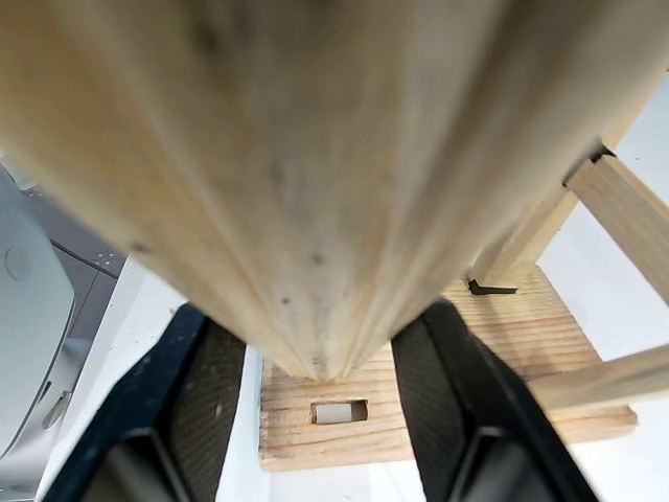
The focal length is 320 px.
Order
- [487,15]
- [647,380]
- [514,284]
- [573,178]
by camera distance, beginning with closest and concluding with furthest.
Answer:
[487,15], [647,380], [573,178], [514,284]

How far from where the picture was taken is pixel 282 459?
0.549 ft

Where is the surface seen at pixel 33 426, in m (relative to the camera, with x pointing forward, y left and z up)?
(0.204, 0.193, -0.103)

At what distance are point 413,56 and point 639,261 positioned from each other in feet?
0.559

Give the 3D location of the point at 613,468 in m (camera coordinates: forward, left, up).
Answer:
(0.195, -0.179, -0.124)

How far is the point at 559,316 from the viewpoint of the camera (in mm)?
232

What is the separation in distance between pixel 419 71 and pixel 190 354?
0.061 metres

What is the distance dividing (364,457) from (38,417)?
0.701ft

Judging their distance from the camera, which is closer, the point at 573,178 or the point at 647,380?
the point at 647,380

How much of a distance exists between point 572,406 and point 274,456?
0.157 m

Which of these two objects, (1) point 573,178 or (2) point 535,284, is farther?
(2) point 535,284

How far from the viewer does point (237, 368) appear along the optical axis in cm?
8.4

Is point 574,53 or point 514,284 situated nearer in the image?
point 574,53

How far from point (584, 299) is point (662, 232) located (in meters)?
0.164

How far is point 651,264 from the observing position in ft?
0.452

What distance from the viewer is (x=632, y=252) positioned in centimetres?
14.6

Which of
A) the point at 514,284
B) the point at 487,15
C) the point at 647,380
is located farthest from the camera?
the point at 514,284

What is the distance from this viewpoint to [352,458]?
171 mm

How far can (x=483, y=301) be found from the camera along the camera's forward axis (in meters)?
0.242

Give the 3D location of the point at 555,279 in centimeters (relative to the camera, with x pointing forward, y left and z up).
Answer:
(28.6, -20.5, -0.9)

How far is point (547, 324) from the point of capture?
0.748 ft

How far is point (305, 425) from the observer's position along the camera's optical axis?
17.8 centimetres
